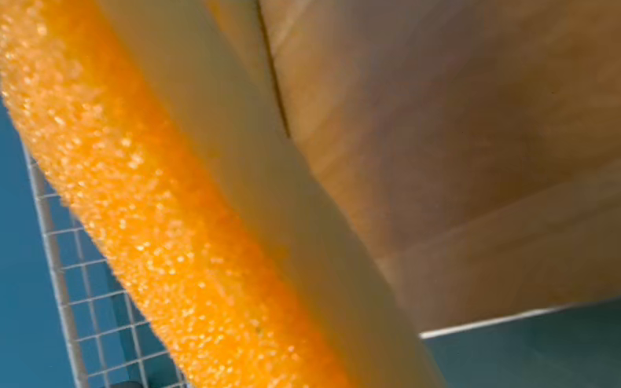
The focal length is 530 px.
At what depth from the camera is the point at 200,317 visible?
0.308 ft

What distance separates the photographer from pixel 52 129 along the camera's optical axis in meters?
0.099

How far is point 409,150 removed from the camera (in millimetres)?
140

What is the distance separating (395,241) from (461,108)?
0.043 meters

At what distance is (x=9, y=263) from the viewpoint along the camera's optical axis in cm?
67.6

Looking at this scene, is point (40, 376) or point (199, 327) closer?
point (199, 327)

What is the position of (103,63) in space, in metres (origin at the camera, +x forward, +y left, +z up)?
(0.076, 0.026, 0.015)

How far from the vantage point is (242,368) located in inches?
3.60

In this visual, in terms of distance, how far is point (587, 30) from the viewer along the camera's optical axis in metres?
0.092

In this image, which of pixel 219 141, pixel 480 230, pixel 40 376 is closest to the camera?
pixel 219 141

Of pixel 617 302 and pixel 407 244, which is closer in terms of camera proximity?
pixel 617 302

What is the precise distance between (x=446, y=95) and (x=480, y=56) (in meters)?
0.013

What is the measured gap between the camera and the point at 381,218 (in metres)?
0.154

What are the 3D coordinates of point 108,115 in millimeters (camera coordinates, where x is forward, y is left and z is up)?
(78, 26, 9)

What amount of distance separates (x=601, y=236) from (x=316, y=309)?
5.6 centimetres

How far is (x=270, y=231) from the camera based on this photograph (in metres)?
0.077

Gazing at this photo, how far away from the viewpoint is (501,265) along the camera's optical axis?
0.376ft

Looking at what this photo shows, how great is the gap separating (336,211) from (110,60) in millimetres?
36

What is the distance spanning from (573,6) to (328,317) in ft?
0.225

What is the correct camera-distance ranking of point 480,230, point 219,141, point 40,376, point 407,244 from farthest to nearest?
point 40,376
point 407,244
point 480,230
point 219,141

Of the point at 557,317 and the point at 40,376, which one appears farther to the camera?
the point at 40,376

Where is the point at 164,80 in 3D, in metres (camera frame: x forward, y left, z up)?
(0.077, 0.018, 0.014)
